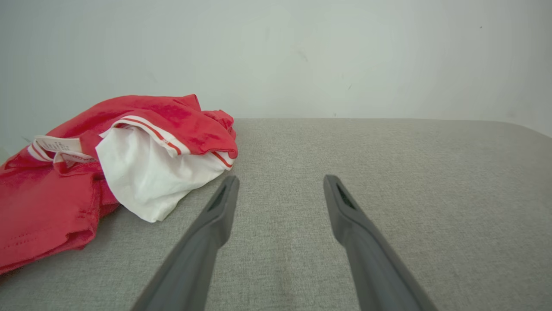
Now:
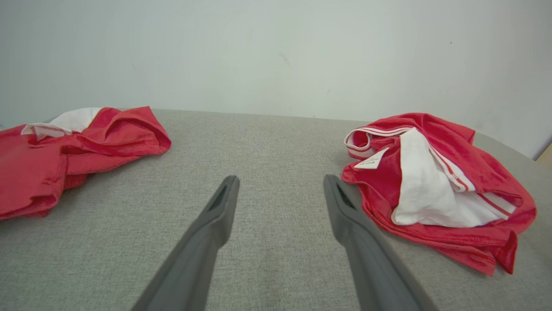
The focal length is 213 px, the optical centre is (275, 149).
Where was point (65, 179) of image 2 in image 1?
[100, 210]
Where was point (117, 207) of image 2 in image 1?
[154, 235]
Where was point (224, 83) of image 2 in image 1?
[242, 86]
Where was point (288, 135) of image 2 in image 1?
[319, 142]
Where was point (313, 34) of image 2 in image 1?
[332, 29]
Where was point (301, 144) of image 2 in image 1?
[335, 152]
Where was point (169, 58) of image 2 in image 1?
[185, 64]
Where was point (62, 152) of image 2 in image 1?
[94, 179]
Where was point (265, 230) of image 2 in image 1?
[315, 257]
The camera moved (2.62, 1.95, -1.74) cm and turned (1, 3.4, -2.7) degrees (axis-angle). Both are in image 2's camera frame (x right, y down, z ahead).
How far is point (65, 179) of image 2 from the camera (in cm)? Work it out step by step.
Match in image 1: (100, 210)
Lens distortion: too large to triangulate
Depth by eye ≈ 18.2 cm
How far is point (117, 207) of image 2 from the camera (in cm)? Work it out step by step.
Match in image 1: (154, 235)
Lens distortion: small
With the camera's turn undone = (154, 235) rotated by (-1, -3.4, 2.7) degrees = (131, 236)
Shift in y = 236 - 207 = 29 px
Pixels from centre = 236 - 149 = 87 px
Depth = (focal length * move down - pixels from centre * move ahead) / shift = (213 * 1.95 - 87 * (-1.74)) / 29 = (415.35 - (-151.38)) / 29 = 566.73 / 29 = 19.5 cm
